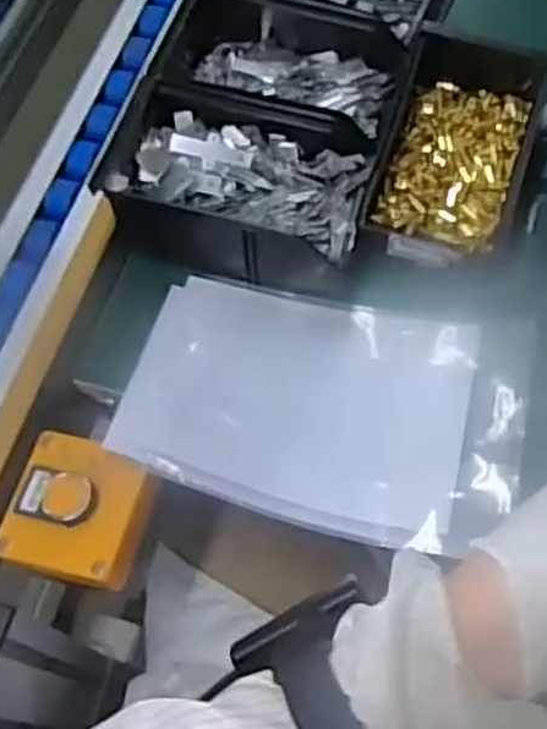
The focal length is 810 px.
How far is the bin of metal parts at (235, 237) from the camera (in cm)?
57.9
